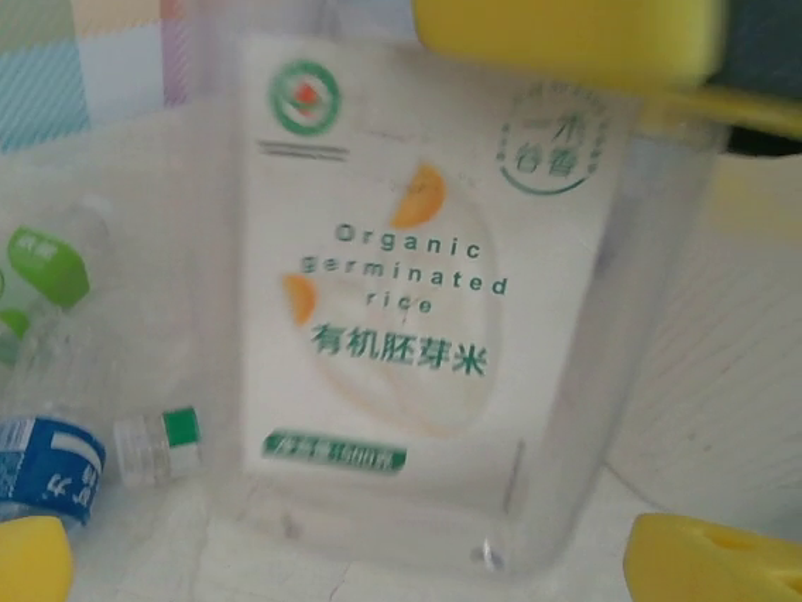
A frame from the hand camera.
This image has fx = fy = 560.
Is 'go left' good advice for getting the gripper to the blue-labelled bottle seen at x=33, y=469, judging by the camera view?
yes
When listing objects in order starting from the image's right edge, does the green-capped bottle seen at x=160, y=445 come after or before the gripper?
after
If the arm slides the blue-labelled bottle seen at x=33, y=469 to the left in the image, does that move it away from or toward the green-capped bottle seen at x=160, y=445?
away from
